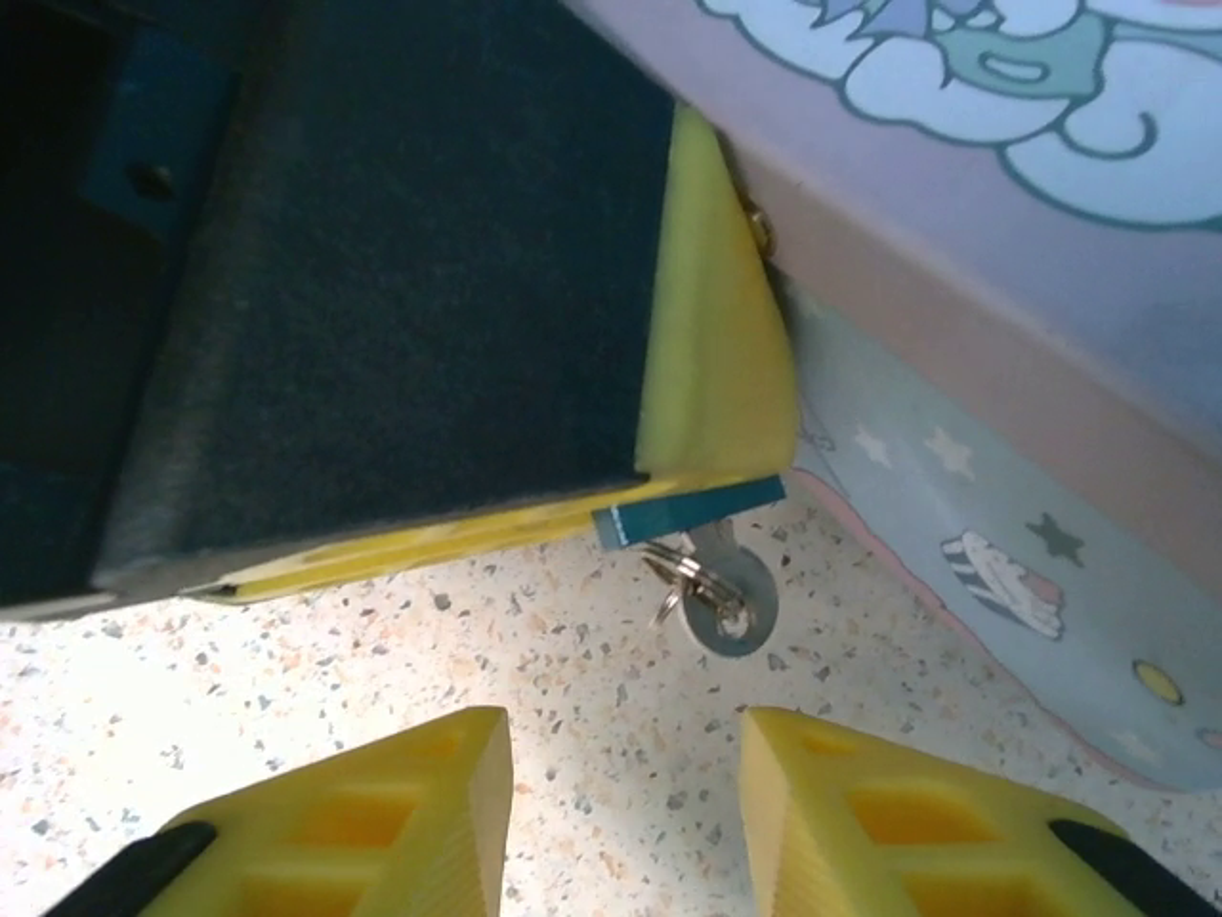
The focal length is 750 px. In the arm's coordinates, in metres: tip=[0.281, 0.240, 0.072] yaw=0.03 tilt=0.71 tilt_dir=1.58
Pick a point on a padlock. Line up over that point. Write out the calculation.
Padlock: at (688, 512)
Where the gripper would land: (620, 709)
Error right in the picture ≈ 0.008 m
Error up in the picture ≈ 0.027 m
Picture right, in the arm's axes = (cos(yaw), sin(yaw)) = (cos(0.03), sin(0.03)) = (1.000, 0.030)
Picture up, in the arm's axes = (-sin(yaw), cos(yaw)) = (-0.030, 1.000)
Move = error right × picture right + error up × picture up = 0.008 × (1.000, 0.030) + 0.027 × (-0.030, 1.000) = (0.007, 0.027) m
Target = tip + move = (0.281, 0.240) + (0.007, 0.027) = (0.288, 0.267) m
Length of the move = √(0.007² + 0.027²) = 0.028 m
Lined up already (within 0.02 m)? 0.028 ≥ 0.02, so no
